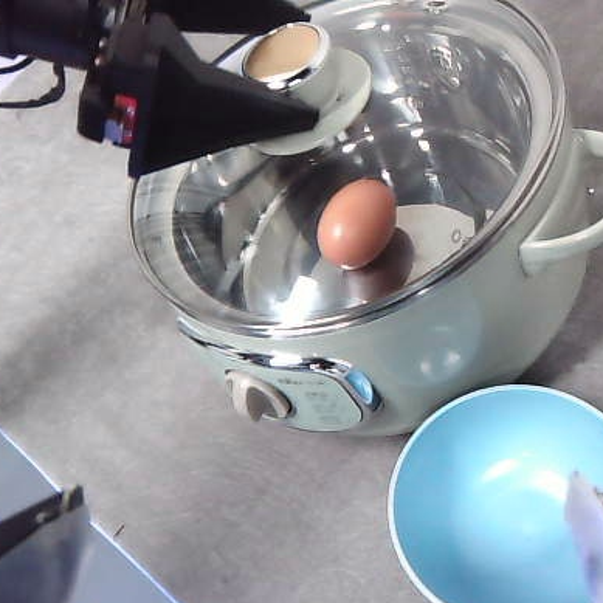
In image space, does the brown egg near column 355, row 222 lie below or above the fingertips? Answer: Above.
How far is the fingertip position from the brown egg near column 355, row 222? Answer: About 292 mm.
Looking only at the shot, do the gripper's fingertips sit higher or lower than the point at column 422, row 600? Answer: Higher.
